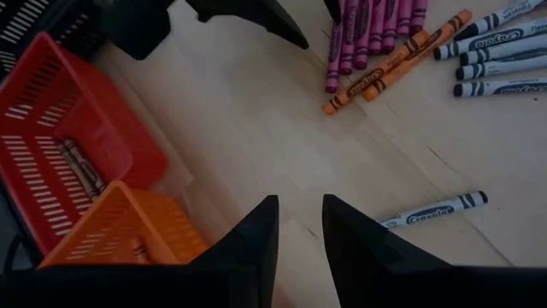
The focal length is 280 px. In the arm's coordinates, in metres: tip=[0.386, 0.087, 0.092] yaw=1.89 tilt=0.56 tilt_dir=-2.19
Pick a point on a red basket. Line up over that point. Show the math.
Red basket: pixel (61, 101)
Going straight down, the gripper lands at: (337, 191)
Offset right in the picture ≈ -0.265 m
Offset up in the picture ≈ 0.085 m
Picture right, in the arm's axes = (cos(yaw), sin(yaw)) = (cos(1.89), sin(1.89)) = (-0.314, 0.949)
Picture up, in the arm's axes = (-sin(yaw), cos(yaw)) = (-0.949, -0.314)
Move = offset right × picture right + offset up × picture up = -0.265 × (-0.314, 0.949) + 0.085 × (-0.949, -0.314) = (0.003, -0.278) m
New position = tip + move = (0.386, 0.087) + (0.003, -0.278) = (0.389, -0.191) m
Distance to move = √(0.003² + (-0.278)²) = 0.278 m
Lined up before moving (within 0.02 m)? 0.278 ≥ 0.02, so no
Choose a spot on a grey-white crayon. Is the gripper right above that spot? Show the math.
Grey-white crayon: pixel (467, 201)
Going straight down, the gripper lands at: (337, 191)
Offset right in the picture ≈ 0.083 m
Offset up in the picture ≈ -0.005 m
Picture right, in the arm's axes = (cos(yaw), sin(yaw)) = (cos(1.89), sin(1.89)) = (-0.314, 0.949)
Picture up, in the arm's axes = (-sin(yaw), cos(yaw)) = (-0.949, -0.314)
Move = offset right × picture right + offset up × picture up = 0.083 × (-0.314, 0.949) + (-0.005) × (-0.949, -0.314) = (-0.021, 0.080) m
New position = tip + move = (0.386, 0.087) + (-0.021, 0.080) = (0.365, 0.167) m
Distance to move = √((-0.021)² + 0.080²) = 0.083 m
Lined up (within 0.02 m)? 0.083 ≥ 0.02, so no
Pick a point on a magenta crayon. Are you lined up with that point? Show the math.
Magenta crayon: pixel (361, 21)
Going straight down, the gripper lands at: (337, 191)
Offset right in the picture ≈ 0.022 m
Offset up in the picture ≈ 0.122 m
Picture right, in the arm's axes = (cos(yaw), sin(yaw)) = (cos(1.89), sin(1.89)) = (-0.314, 0.949)
Picture up, in the arm's axes = (-sin(yaw), cos(yaw)) = (-0.949, -0.314)
Move = offset right × picture right + offset up × picture up = 0.022 × (-0.314, 0.949) + 0.122 × (-0.949, -0.314) = (-0.123, -0.017) m
New position = tip + move = (0.386, 0.087) + (-0.123, -0.017) = (0.263, 0.070) m
Distance to move = √((-0.123)² + (-0.017)²) = 0.124 m
Lined up (within 0.02 m)? 0.124 ≥ 0.02, so no
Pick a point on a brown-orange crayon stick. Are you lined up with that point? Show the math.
Brown-orange crayon stick: pixel (416, 41)
Going straight down, the gripper lands at: (337, 191)
Offset right in the picture ≈ 0.055 m
Offset up in the picture ≈ 0.100 m
Picture right, in the arm's axes = (cos(yaw), sin(yaw)) = (cos(1.89), sin(1.89)) = (-0.314, 0.949)
Picture up, in the arm's axes = (-sin(yaw), cos(yaw)) = (-0.949, -0.314)
Move = offset right × picture right + offset up × picture up = 0.055 × (-0.314, 0.949) + 0.100 × (-0.949, -0.314) = (-0.112, 0.021) m
New position = tip + move = (0.386, 0.087) + (-0.112, 0.021) = (0.274, 0.108) m
Distance to move = √((-0.112)² + 0.021²) = 0.114 m
Lined up (within 0.02 m)? 0.114 ≥ 0.02, so no
